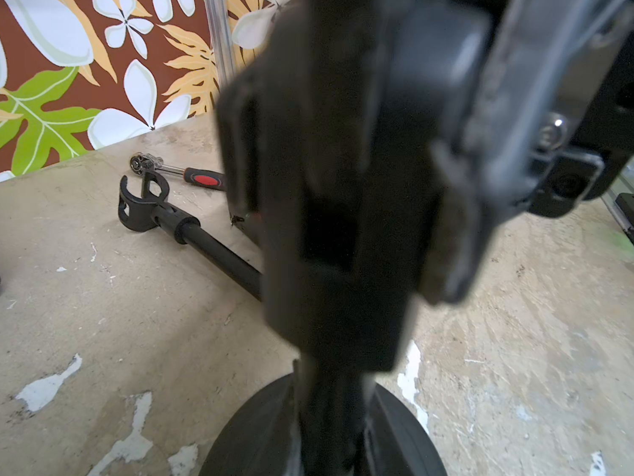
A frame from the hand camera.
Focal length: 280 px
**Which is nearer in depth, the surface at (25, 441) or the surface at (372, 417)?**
The surface at (372, 417)

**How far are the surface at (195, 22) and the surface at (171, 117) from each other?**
About 200 millimetres

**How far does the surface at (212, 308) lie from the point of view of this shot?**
About 217 millimetres

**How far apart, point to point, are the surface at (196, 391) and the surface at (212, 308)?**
About 58 millimetres

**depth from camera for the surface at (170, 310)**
About 216 millimetres

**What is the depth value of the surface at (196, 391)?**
About 171 millimetres

